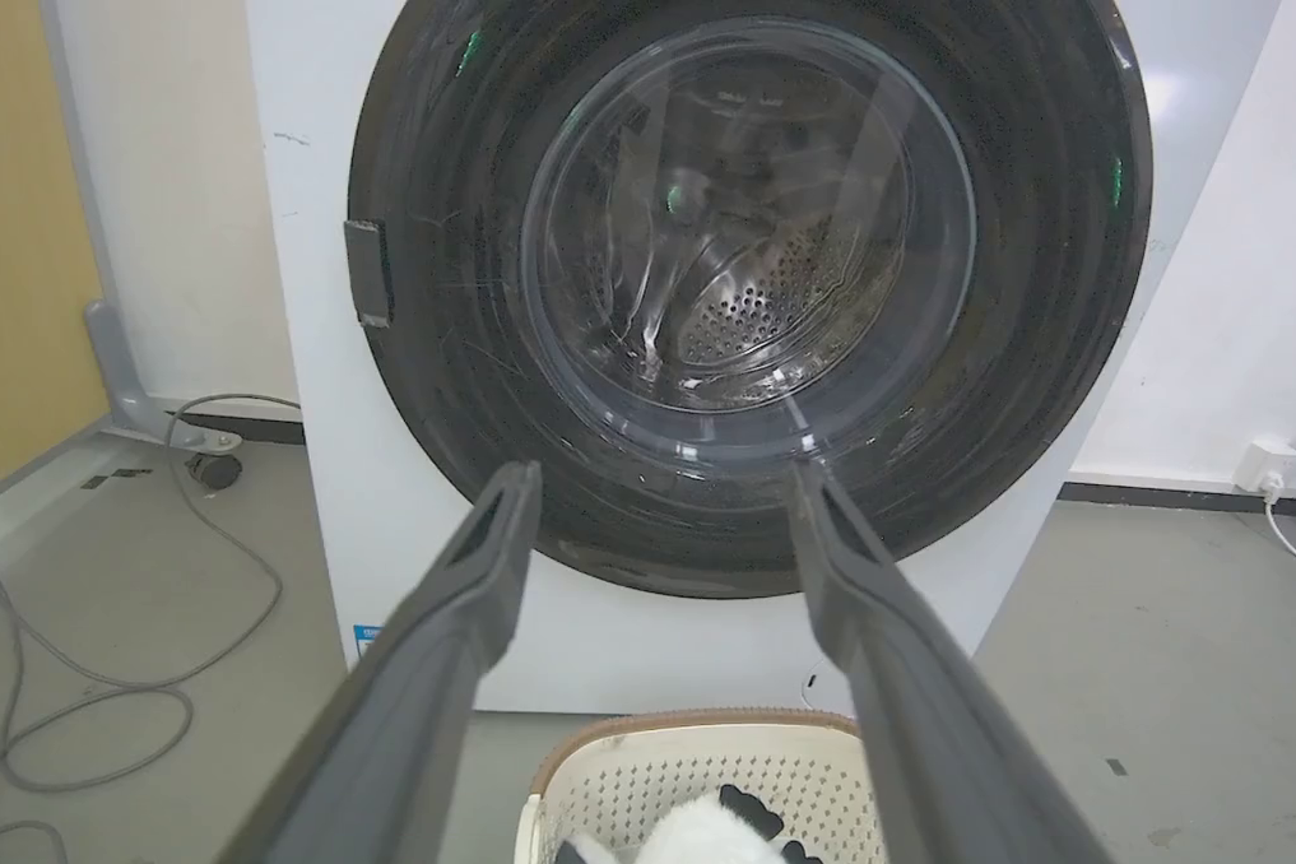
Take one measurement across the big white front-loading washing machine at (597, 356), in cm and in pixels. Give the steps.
True span: about 56.2 cm
Endpoints: (295, 356), (1120, 356)
Span in pixels = 1120 - 295 = 825 px
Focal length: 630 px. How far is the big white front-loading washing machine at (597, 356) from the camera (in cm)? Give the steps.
Distance from the camera = focal length * true span / span in pixels = 630 * 56.2 / 825 = 42.9 cm
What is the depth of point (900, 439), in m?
0.481
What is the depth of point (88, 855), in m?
0.490
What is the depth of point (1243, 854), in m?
0.607
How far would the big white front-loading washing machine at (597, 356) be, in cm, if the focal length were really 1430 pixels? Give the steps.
Distance from the camera = focal length * true span / span in pixels = 1430 * 56.2 / 825 = 97.4 cm
